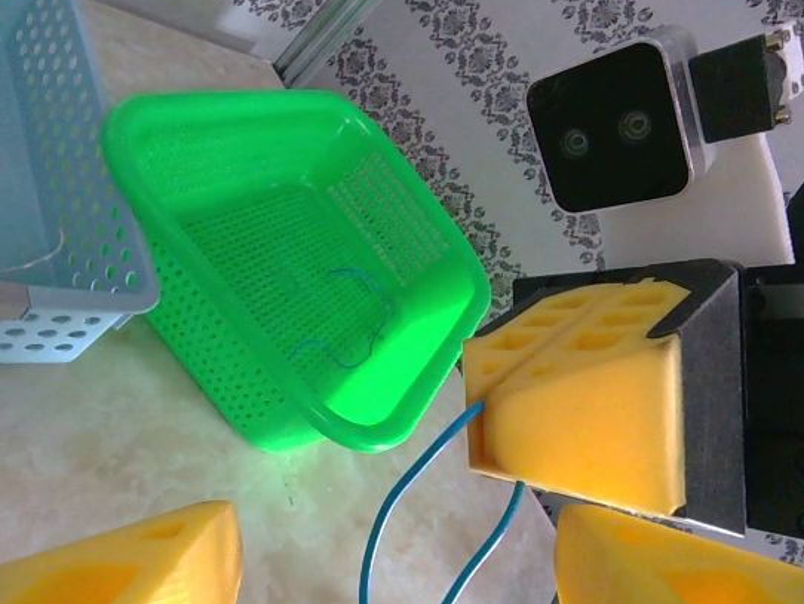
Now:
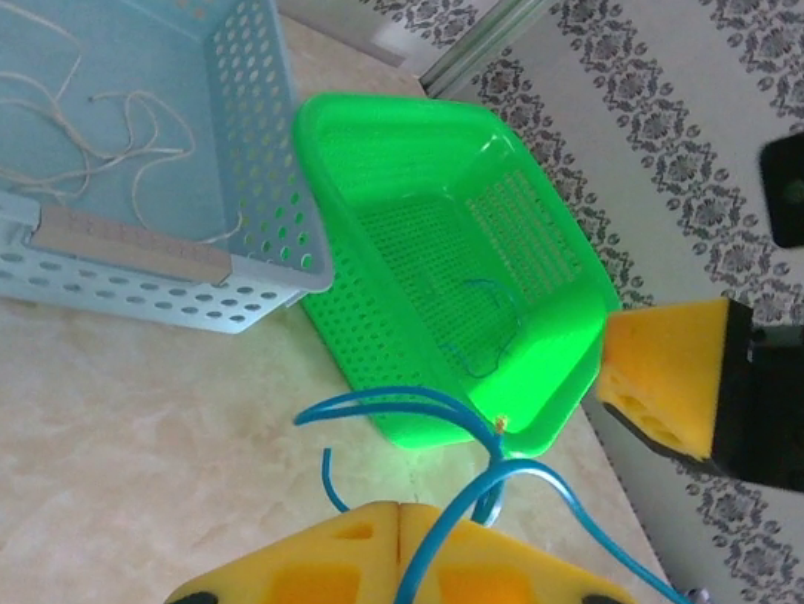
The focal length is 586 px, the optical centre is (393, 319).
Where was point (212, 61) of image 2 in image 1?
[17, 63]
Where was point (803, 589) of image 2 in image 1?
hidden
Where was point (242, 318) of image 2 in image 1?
[69, 346]
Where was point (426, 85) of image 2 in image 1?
[281, 69]
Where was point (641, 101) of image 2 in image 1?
[491, 75]
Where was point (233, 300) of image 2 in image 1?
[51, 330]
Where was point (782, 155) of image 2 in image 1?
moved
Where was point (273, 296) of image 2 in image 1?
[97, 320]
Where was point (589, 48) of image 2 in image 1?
[437, 24]
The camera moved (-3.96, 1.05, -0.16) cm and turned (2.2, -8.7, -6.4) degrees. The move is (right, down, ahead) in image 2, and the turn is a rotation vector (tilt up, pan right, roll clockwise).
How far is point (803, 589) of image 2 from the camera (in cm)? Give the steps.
In image 1: hidden, so can't triangulate
Depth ≈ 59.5 cm
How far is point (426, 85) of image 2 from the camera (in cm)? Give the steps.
In image 1: (281, 69)
Lens distortion: small
Without the rotation = (281, 69) rotated by (-2.2, 8.7, 6.4) degrees = (398, 93)
Shift in x = 398 - 426 = -28 px
Pixels from centre = 398 - 393 = 5 px
Depth = (focal length * move right - pixels from centre * move ahead) / shift = (586 * (-3.96) - 5 * (-0.16)) / (-28) = (-2320.56 - (-0.8)) / (-28) = -2319.76 / (-28) = 82.8 cm
